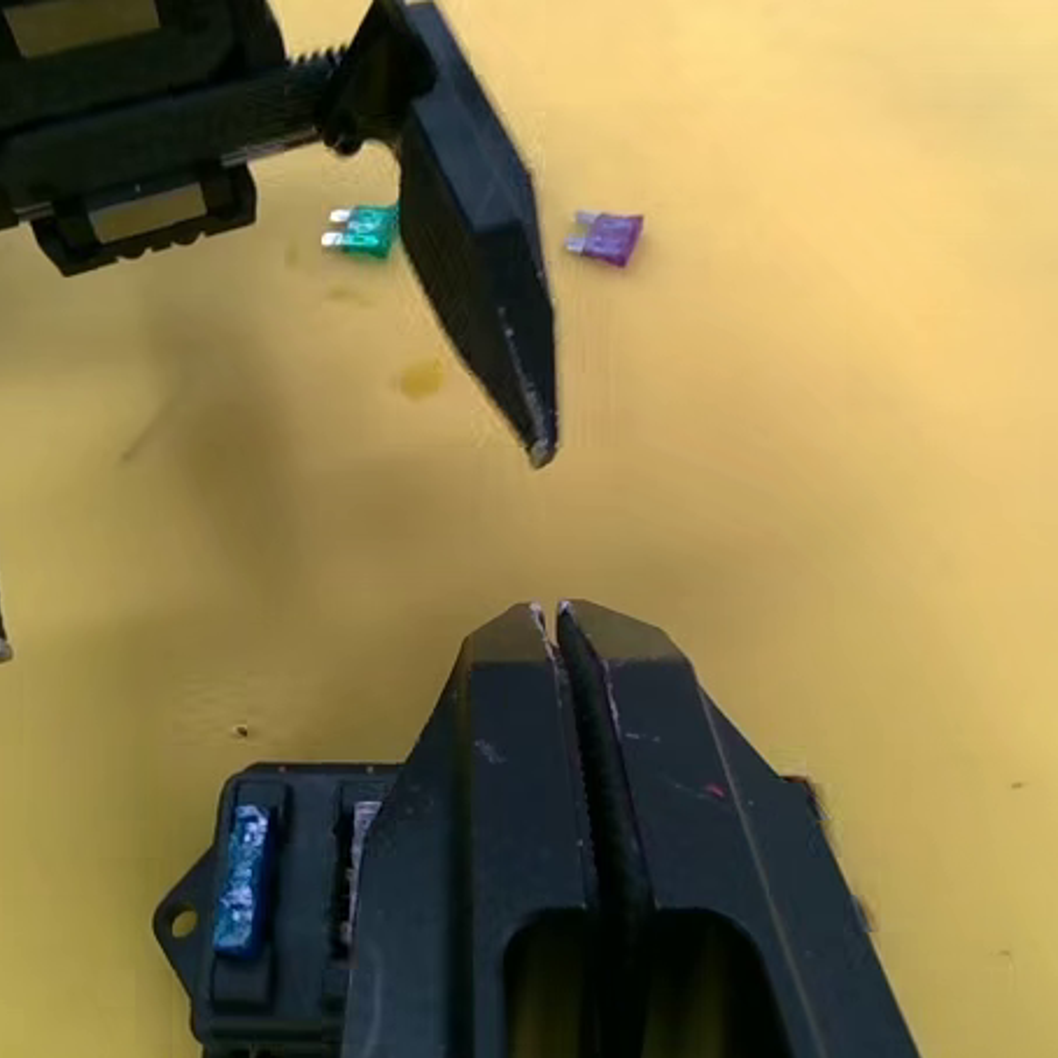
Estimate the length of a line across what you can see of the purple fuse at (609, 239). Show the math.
Physical span ≈ 1.9 cm
Opposite edges: (567, 236), (639, 242)
Span in pixels = sqrt((639 - 567)^2 + (242 - 236)^2) = 72 px
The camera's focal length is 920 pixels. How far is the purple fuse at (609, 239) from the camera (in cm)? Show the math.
Distance = focal length * physical span / span in pixels = 920 * 1.9 / 72 = 24.3 cm
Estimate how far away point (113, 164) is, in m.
0.138
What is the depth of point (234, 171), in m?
0.150
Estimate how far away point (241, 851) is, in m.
0.127
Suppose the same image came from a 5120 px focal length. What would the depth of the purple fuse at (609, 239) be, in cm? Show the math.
Distance = focal length * physical span / span in pixels = 5120 * 1.9 / 72 = 135.1 cm
